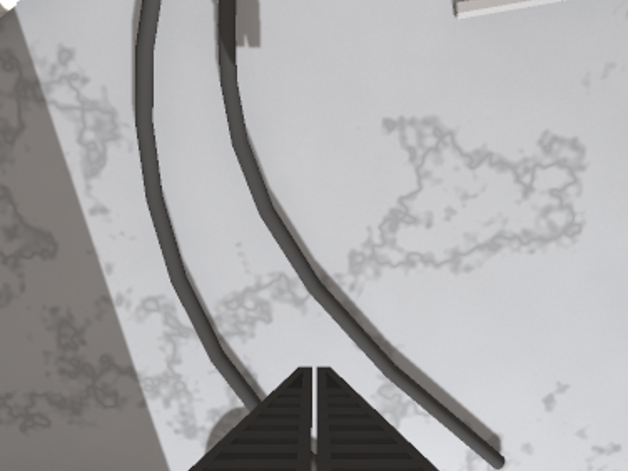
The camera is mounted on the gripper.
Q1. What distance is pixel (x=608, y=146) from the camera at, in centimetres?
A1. Looks like 15.3 cm.

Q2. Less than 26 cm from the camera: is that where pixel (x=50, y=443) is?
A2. Yes

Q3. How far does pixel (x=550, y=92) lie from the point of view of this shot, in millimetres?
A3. Around 149 mm.

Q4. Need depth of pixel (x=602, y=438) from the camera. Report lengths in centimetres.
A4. That's 17.5 cm.

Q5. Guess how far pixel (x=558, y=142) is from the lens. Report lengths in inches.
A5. I'd say 6.0 in.

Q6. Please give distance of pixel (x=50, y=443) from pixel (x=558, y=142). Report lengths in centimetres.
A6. The distance is about 17.4 cm.

